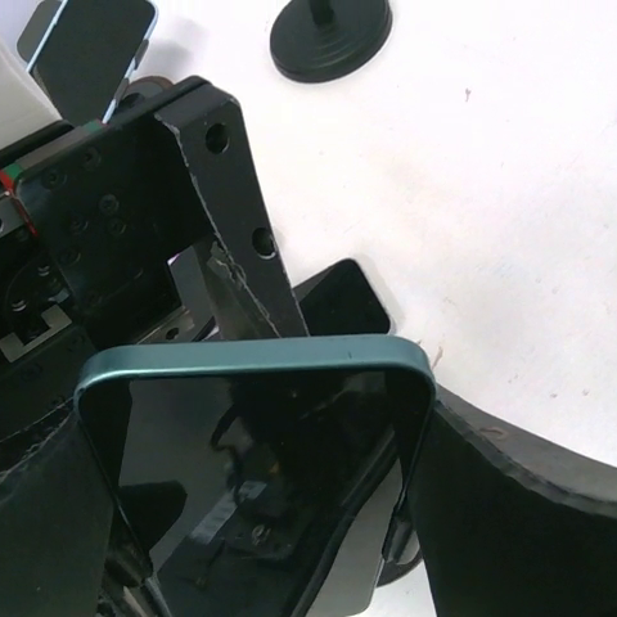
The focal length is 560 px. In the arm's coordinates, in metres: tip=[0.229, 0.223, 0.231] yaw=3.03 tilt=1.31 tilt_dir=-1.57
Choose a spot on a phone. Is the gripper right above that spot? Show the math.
Phone: at (241, 429)
Spot straight below the gripper: (403, 479)
Offset right in the picture ≈ 0.008 m (measured in the arm's xy plane; from this camera angle, the point appears left of the landing spot)
Offset up in the picture ≈ -0.020 m (measured in the arm's xy plane; from this camera angle, the point appears above the landing spot)
Picture right, in the arm's axes = (cos(yaw), sin(yaw)) = (cos(3.03), sin(3.03)) = (-0.994, 0.111)
Picture up, in the arm's axes = (-sin(yaw), cos(yaw)) = (-0.111, -0.994)
Move = offset right × picture right + offset up × picture up = 0.008 × (-0.994, 0.111) + (-0.020) × (-0.111, -0.994) = (-0.006, 0.021) m
Target = tip + move = (0.229, 0.223) + (-0.006, 0.021) = (0.223, 0.244) m
Length of the move = √((-0.006)² + 0.021²) = 0.022 m
Lined up (within 0.02 m)? 0.022 ≥ 0.02, so no
